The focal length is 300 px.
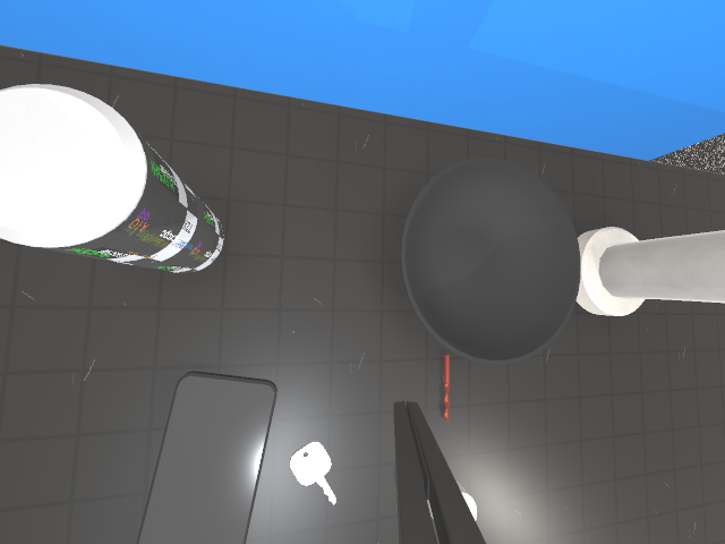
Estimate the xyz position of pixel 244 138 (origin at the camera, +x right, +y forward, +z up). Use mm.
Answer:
(-94, 235, 105)

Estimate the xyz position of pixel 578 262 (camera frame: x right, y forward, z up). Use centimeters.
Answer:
(18.0, 24.8, 0.8)

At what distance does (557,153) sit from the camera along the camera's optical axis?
31.1 centimetres

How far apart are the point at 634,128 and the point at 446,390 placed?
778mm

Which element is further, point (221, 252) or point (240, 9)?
point (240, 9)

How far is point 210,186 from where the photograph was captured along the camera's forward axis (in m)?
0.23

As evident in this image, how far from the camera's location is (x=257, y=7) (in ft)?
1.30

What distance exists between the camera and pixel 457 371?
26.6 centimetres

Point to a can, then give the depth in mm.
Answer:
(94, 185), 93 mm

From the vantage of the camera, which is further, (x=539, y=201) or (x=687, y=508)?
(x=687, y=508)

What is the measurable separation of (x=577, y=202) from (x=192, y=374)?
15.36 inches

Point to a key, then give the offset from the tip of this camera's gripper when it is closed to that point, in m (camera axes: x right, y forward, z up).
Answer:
(313, 466), offset (-0.055, 0.107, -0.094)

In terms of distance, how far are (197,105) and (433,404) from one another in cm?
30.9

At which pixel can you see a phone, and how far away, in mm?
(209,460), 207 mm

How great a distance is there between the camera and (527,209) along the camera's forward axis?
0.868 ft

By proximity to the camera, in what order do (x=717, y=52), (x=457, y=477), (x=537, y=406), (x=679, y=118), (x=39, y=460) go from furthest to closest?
1. (x=679, y=118)
2. (x=717, y=52)
3. (x=537, y=406)
4. (x=457, y=477)
5. (x=39, y=460)

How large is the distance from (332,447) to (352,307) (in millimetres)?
111

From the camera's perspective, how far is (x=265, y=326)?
0.23m

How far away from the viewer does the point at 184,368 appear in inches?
8.42

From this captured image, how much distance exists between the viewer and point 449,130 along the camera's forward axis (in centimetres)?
28.1
